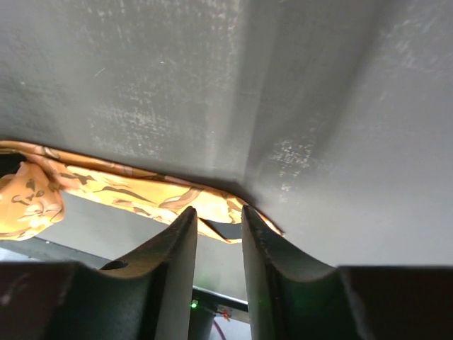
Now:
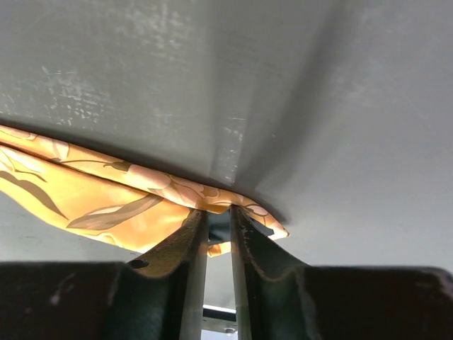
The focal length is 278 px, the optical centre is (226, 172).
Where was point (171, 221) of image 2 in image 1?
hidden
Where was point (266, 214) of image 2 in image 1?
hidden
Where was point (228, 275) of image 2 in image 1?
[240, 270]
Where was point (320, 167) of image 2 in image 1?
[276, 197]
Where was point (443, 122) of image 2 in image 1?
[347, 175]
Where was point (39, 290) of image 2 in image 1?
on the gripper
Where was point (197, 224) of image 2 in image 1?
on the gripper
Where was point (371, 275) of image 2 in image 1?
on the gripper
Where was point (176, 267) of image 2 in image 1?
on the gripper
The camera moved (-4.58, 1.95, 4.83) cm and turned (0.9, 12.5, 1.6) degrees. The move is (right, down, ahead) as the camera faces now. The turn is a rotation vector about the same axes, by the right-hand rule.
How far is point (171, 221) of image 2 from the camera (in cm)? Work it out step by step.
In image 1: hidden, so can't triangulate
Estimated depth ~ 14.0 cm
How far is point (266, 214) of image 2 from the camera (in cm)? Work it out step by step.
In image 1: hidden, so can't triangulate
Estimated depth ~ 14.4 cm
